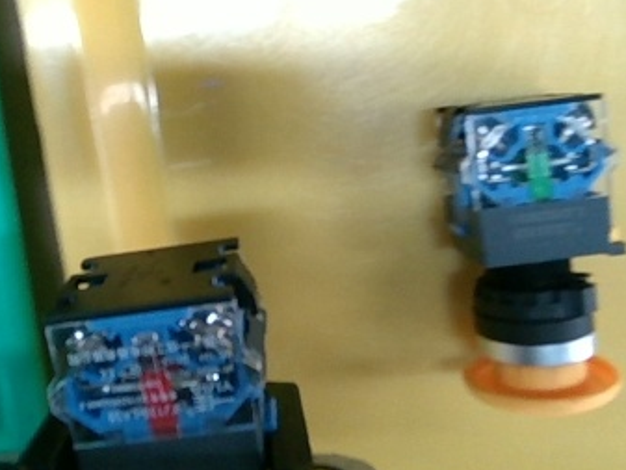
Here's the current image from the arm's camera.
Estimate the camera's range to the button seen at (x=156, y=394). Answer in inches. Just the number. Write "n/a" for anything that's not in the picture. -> 4.9
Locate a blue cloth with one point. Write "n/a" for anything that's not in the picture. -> n/a
